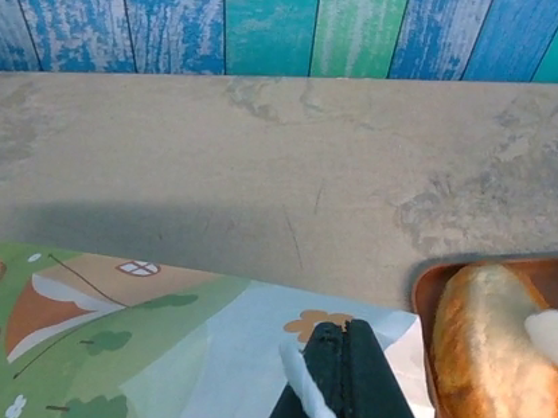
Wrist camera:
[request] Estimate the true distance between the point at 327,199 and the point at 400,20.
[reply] 22.3 cm
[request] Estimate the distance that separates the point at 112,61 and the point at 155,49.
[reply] 4.8 cm
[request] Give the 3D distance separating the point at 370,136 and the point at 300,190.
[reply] 10.2 cm
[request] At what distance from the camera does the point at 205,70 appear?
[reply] 58.4 cm
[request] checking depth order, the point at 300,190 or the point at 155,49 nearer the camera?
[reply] The point at 300,190
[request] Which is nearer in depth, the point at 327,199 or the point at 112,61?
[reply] The point at 327,199
